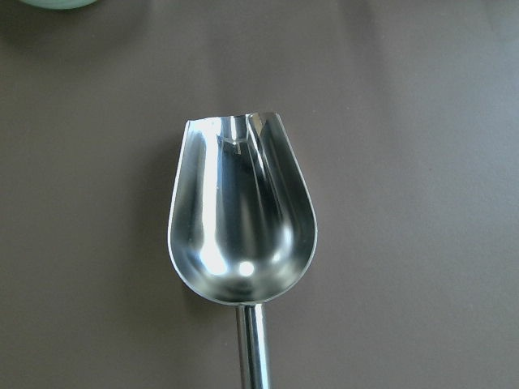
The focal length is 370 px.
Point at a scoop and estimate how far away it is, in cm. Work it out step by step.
Position in the image: (242, 230)
Opposite edges: (169, 250), (314, 250)
Size in the image = 314 - 169 = 145 px
Real size ~ 9.4 cm
Depth = focal length * real size / size in the image = 370 * 9.4 / 145 = 24.0 cm
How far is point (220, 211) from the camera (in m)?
0.27
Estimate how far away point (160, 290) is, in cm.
27.7
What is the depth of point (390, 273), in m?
0.28
